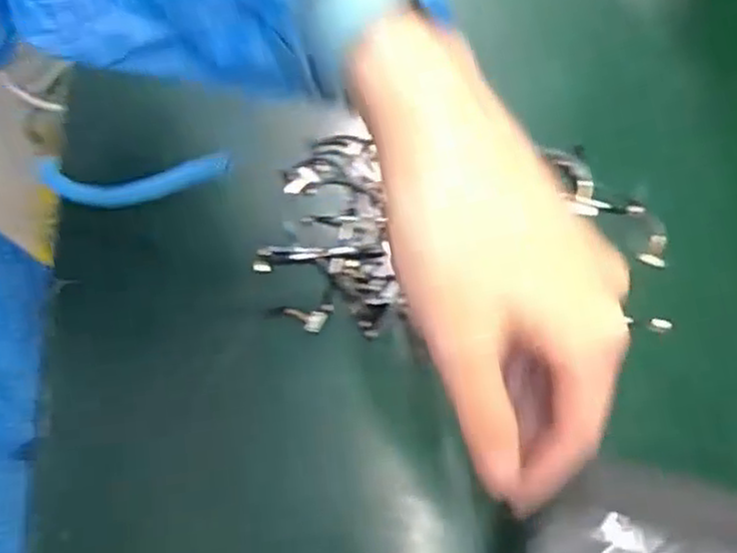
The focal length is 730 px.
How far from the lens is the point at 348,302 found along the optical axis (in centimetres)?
38.0

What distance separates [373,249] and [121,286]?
5.27 inches

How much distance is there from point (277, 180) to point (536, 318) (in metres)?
0.23

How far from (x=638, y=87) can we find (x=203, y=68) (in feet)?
0.95

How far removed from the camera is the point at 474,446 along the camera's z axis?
0.22 meters

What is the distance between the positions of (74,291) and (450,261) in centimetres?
25.5

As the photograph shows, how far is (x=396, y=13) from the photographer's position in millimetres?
189

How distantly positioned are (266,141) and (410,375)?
5.93 inches

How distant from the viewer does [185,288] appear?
385 millimetres

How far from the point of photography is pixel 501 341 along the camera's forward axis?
0.667 feet

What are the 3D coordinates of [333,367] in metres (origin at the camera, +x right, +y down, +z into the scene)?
(-0.018, 0.047, 0.380)

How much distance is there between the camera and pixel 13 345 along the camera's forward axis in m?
0.34

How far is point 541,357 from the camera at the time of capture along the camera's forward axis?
0.21 m

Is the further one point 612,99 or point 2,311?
point 612,99

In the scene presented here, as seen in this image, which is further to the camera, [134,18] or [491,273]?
[134,18]

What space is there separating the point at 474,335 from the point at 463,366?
0.41 inches

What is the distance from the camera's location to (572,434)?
8.63 inches

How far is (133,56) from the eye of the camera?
238 mm

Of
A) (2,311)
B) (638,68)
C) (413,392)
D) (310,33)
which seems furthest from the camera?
(638,68)

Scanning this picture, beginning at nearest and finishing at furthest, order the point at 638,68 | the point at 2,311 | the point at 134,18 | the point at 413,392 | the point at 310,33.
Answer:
the point at 310,33 → the point at 134,18 → the point at 2,311 → the point at 413,392 → the point at 638,68

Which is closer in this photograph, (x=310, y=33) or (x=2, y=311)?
(x=310, y=33)

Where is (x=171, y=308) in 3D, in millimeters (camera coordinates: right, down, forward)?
(-103, 17, 382)

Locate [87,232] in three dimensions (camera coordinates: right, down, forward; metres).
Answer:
(-0.150, -0.023, 0.390)
